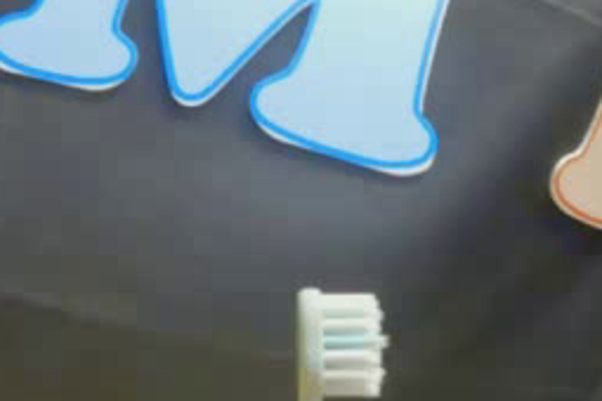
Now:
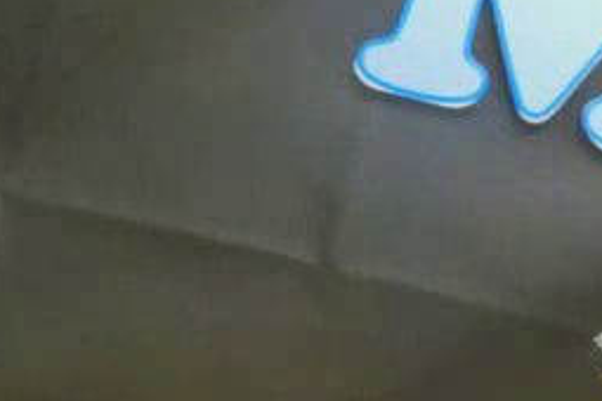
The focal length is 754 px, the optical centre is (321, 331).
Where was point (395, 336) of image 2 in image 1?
[20, 360]
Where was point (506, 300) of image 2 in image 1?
[150, 317]
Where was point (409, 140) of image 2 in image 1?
[44, 129]
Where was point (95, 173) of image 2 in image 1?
out of view
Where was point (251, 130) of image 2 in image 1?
out of view
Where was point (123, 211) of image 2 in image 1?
out of view
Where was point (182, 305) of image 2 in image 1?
out of view
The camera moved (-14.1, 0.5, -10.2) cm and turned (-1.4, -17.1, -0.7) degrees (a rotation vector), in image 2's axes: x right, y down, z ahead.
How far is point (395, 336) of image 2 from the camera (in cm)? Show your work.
Same point in image 1: (20, 360)
Lens distortion: too large to triangulate
Depth ≈ 75.4 cm
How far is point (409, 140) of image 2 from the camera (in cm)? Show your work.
Same point in image 1: (44, 129)
Lens distortion: too large to triangulate
Depth ≈ 69.7 cm
